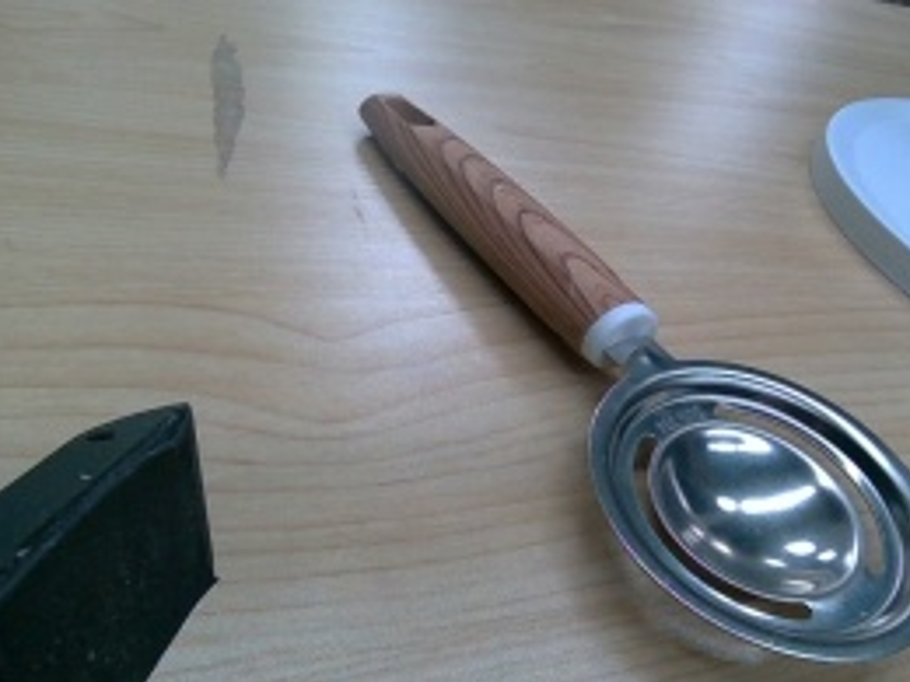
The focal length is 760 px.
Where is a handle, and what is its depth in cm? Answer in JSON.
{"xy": [558, 274], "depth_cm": 17.6}
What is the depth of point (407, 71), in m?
0.274
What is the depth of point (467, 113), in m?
0.262
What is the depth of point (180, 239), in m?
0.182
